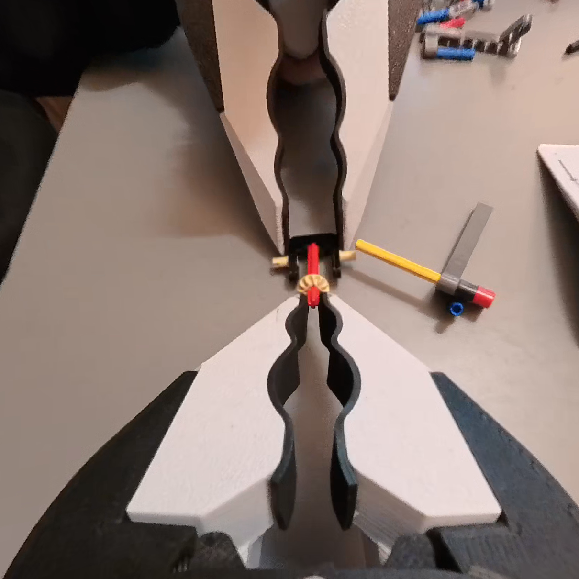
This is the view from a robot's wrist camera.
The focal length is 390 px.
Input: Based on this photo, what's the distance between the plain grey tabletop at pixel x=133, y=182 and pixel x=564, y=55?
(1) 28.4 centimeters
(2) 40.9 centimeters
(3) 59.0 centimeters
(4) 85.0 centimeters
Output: 1
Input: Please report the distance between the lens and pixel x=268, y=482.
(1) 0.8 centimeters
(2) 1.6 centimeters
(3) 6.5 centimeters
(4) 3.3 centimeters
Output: 3
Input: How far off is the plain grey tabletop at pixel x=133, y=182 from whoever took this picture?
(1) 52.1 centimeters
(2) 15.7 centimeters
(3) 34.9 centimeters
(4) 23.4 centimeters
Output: 4
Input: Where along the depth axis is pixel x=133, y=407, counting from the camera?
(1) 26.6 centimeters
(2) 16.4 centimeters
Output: 2
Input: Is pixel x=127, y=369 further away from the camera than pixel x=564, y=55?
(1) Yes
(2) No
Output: 2
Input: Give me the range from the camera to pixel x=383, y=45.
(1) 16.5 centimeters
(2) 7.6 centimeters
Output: 1
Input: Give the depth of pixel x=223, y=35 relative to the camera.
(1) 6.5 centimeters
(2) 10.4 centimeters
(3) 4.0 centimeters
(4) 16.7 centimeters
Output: 4
